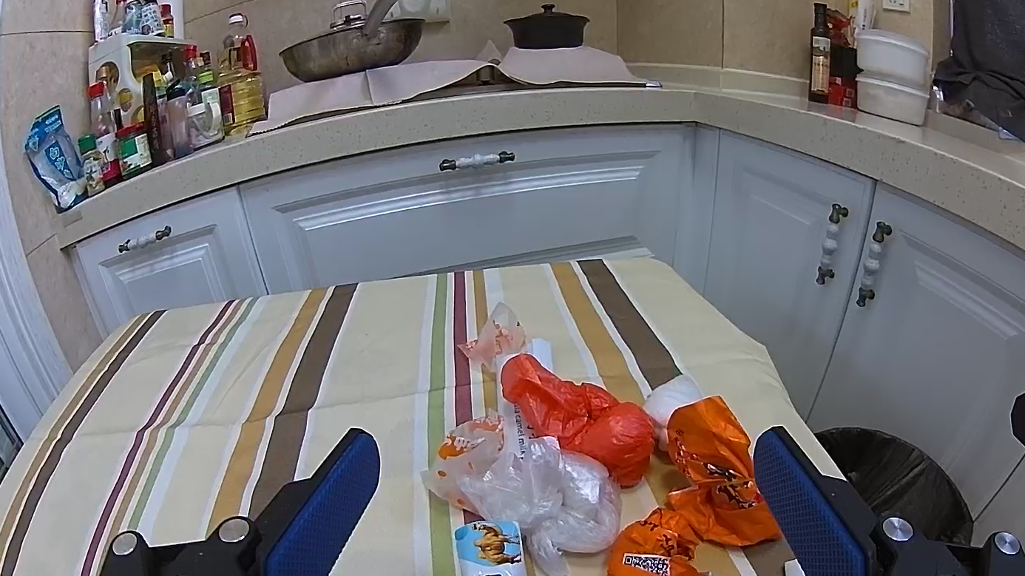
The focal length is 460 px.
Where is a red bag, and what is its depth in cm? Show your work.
Pixel: (601, 427)
Edge pixels: (502, 370), (649, 457)
Apparent size = √((649 − 502)² + (457 − 370)²) = 171 px
Physical size ≈ 9.5 cm
Depth = focal length × physical size ÷ apparent size = 460 × 9.5 ÷ 171 = 25.6 cm
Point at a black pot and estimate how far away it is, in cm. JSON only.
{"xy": [543, 30], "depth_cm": 84.2}
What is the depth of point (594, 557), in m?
0.211
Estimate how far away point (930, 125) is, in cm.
73.2
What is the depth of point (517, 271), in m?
0.505
